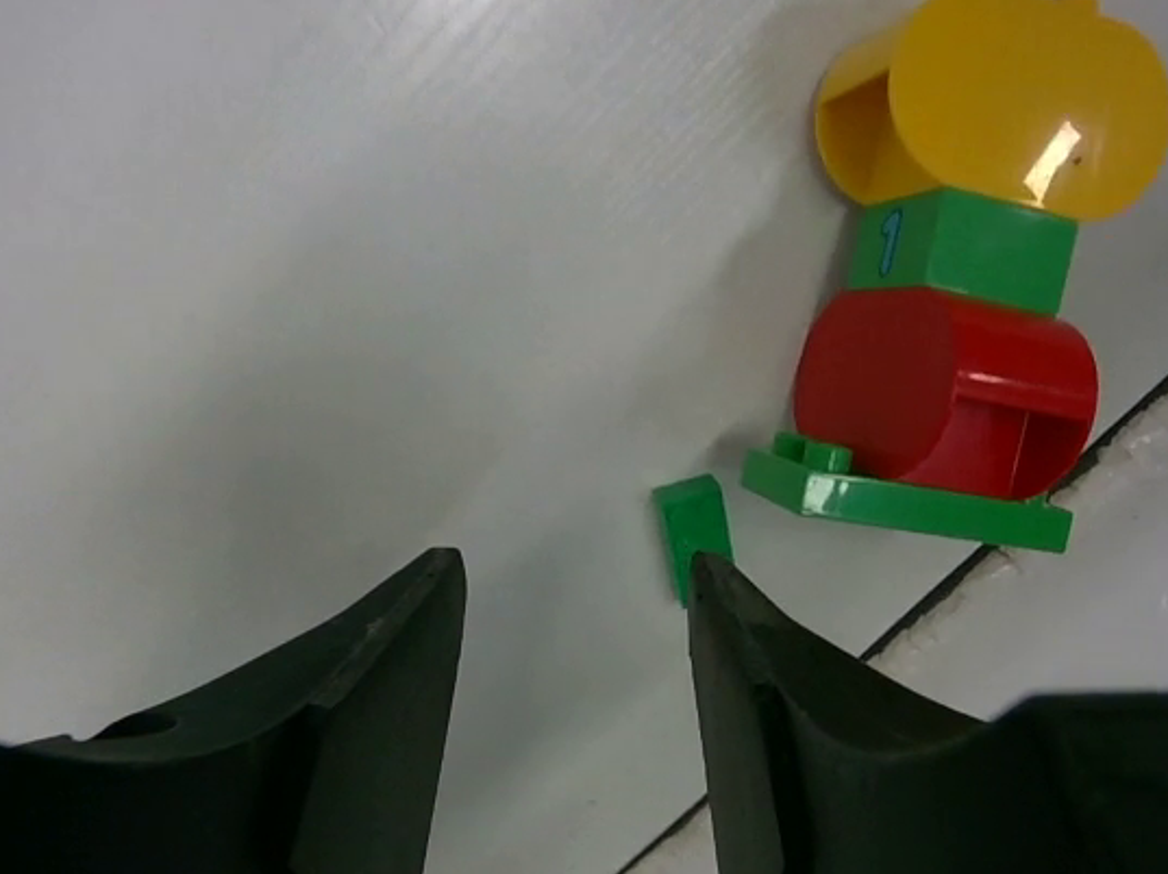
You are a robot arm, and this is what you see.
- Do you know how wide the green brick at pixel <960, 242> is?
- Approx. 1.9 centimeters
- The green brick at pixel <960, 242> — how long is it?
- Approx. 4.2 centimeters
